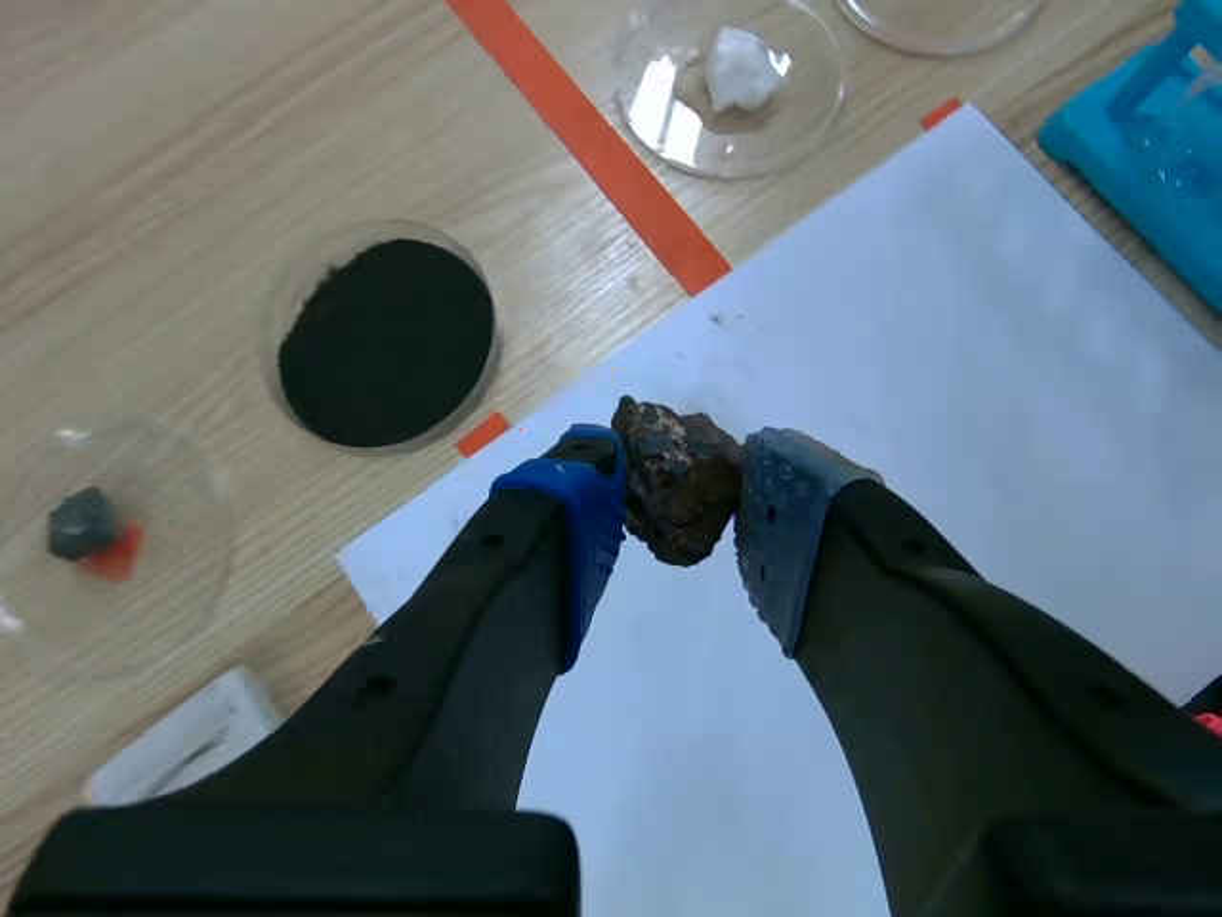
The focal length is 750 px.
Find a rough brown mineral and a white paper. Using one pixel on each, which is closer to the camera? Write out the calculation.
Rough brown mineral: pixel (678, 478), depth ≈ 14.3 cm
White paper: pixel (955, 383), depth ≈ 26.9 cm
Compare the depths: 14.3 < 26.9
Answer: rough brown mineral
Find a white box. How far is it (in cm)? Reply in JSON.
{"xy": [182, 736], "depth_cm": 23.9}
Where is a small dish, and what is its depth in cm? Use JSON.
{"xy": [172, 554], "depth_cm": 26.7}
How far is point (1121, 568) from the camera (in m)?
0.252
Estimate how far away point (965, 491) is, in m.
0.260
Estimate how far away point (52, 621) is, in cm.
26.4
